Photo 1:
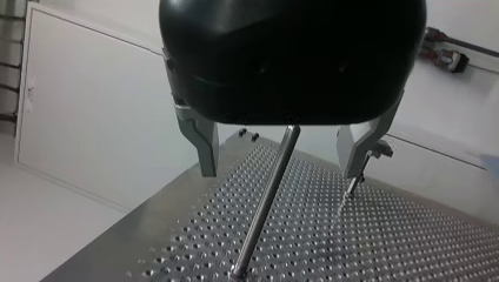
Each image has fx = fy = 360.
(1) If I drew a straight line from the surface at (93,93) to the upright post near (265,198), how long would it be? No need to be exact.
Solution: 4 ft or so.
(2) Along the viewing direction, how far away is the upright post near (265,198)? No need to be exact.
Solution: Estimated at 1 ft.
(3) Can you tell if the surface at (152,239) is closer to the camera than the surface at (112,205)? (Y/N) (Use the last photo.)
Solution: Y
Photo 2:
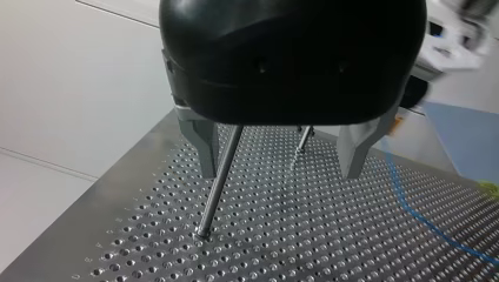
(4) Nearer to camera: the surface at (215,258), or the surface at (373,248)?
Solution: The surface at (215,258) is in front.
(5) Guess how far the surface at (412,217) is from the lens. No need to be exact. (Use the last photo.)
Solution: 2 ft or so.
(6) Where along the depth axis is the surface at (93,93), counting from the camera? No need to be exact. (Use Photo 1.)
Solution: 5 ft from the camera.
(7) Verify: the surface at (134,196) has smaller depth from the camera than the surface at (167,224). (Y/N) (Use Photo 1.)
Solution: N
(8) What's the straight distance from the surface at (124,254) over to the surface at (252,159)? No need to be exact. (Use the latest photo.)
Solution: Somewhere around 1 ft.
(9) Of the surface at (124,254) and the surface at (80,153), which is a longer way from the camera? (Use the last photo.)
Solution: I'd go with the surface at (80,153).
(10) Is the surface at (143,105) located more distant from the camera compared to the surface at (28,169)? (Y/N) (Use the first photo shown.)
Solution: N
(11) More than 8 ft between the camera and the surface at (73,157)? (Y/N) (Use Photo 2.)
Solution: N
